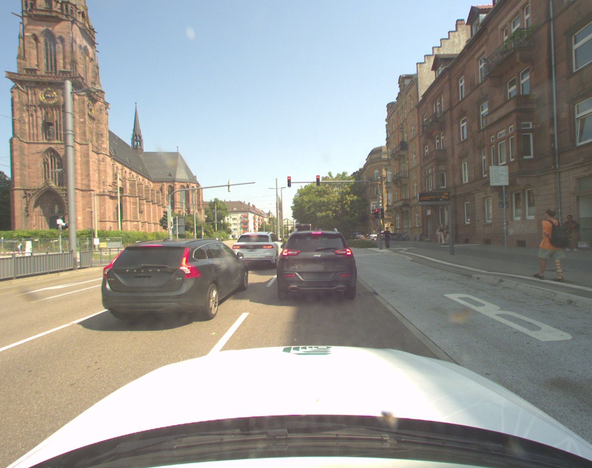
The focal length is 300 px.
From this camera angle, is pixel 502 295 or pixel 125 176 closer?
pixel 502 295

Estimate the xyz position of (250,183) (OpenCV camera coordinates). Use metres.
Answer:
(-3.49, -3.89, 23.52)

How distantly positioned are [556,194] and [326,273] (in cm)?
1617

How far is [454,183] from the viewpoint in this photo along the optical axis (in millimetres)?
26427

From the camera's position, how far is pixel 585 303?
504cm

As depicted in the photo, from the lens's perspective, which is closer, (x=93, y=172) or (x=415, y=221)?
(x=415, y=221)

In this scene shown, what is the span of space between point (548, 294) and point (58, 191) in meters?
72.8

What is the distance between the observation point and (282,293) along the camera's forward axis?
21.8 feet

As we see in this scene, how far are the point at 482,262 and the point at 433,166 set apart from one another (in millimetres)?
18708

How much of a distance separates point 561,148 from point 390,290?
14.9 m

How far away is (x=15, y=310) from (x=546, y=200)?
885 inches

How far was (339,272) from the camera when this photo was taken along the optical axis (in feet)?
20.9

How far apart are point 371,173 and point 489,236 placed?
138 ft

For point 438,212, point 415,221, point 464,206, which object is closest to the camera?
point 464,206

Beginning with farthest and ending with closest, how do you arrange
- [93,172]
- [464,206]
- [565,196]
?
[93,172], [464,206], [565,196]

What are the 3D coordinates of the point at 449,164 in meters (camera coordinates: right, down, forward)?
(14.18, -6.33, 27.13)

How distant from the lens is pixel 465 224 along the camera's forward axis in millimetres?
25011

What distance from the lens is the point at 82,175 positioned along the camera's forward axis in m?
59.3

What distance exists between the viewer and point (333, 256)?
6.37 meters

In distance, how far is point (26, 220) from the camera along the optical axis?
186 ft

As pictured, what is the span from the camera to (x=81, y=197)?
59053mm

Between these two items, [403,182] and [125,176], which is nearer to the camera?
[403,182]

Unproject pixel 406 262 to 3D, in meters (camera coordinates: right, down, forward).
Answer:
(5.08, 1.27, 13.46)
